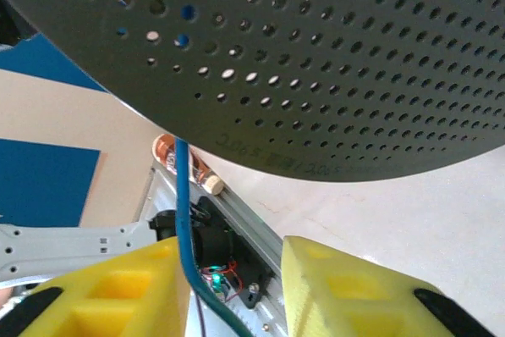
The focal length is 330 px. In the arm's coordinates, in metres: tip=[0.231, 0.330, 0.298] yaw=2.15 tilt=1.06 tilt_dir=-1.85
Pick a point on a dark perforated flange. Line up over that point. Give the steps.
Dark perforated flange: at (231, 19)
Spot straight below the gripper: (498, 233)
Error right in the picture ≈ 0.014 m (measured in the arm's xy plane; from this camera angle, the point appears left of the landing spot)
Error up in the picture ≈ 0.061 m
Picture right, in the arm's axes = (cos(yaw), sin(yaw)) = (cos(2.15), sin(2.15)) = (-0.547, 0.837)
Picture up, in the arm's axes = (-sin(yaw), cos(yaw)) = (-0.837, -0.547)
Move = error right · picture right + error up · picture up = 0.014 · (-0.547, 0.837) + 0.061 · (-0.837, -0.547) = (-0.059, -0.022) m
Target = tip + move = (0.231, 0.330) + (-0.059, -0.022) = (0.172, 0.308) m
Length of the move = √((-0.059)² + (-0.022)²) = 0.063 m
Lined up already (within 0.02 m)? 0.063 ≥ 0.02, so no
